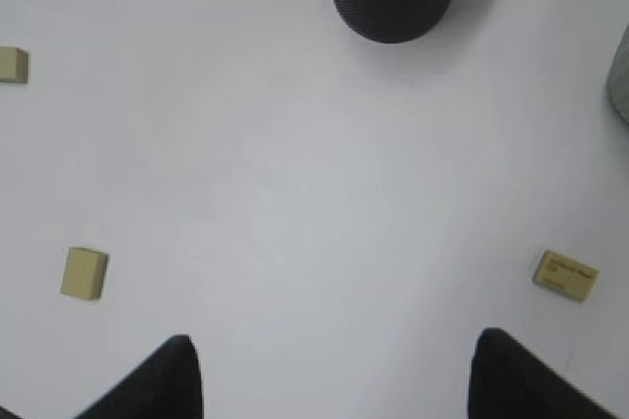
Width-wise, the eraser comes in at 2.2 cm.
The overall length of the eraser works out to 3.5 cm.
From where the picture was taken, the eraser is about 34.7 cm away.
